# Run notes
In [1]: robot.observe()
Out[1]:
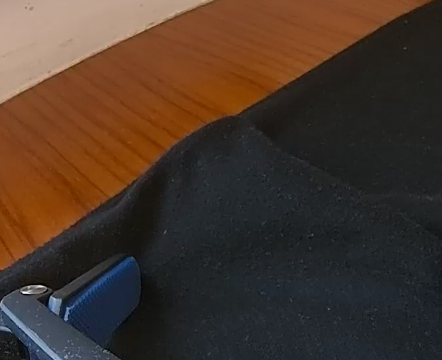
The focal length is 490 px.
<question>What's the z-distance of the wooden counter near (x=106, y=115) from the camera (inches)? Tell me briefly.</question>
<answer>10.0 inches.</answer>
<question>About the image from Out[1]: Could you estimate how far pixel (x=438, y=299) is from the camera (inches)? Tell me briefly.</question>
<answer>5.1 inches, roughly.</answer>
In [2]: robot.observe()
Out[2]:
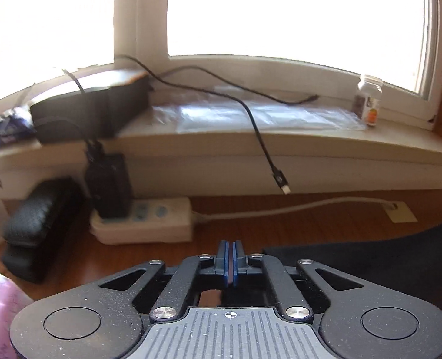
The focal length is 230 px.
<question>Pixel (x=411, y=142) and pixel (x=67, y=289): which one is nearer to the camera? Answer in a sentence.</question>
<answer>Pretty sure it's pixel (x=67, y=289).</answer>
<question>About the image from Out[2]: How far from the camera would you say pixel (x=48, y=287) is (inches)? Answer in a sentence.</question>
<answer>It's 7.3 inches away.</answer>
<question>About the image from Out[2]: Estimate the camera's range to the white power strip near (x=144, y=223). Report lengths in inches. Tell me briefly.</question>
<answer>Roughly 10.0 inches from the viewpoint.</answer>
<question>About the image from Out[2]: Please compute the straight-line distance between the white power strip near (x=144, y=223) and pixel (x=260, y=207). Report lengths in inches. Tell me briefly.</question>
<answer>Approximately 6.4 inches.</answer>
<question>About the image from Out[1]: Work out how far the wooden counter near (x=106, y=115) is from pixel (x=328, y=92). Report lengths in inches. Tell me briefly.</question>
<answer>Around 4.5 inches.</answer>
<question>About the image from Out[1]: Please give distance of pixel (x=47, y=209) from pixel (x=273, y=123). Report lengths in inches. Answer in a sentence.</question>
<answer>I'd say 4.2 inches.</answer>
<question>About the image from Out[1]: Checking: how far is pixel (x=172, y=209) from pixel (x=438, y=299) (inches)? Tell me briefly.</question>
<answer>approx 3.4 inches</answer>
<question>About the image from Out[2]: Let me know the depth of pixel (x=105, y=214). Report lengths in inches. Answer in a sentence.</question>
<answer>I'd estimate 9.6 inches.</answer>
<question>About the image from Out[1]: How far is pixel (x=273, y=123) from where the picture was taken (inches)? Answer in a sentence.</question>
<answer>That's 8.6 inches.</answer>
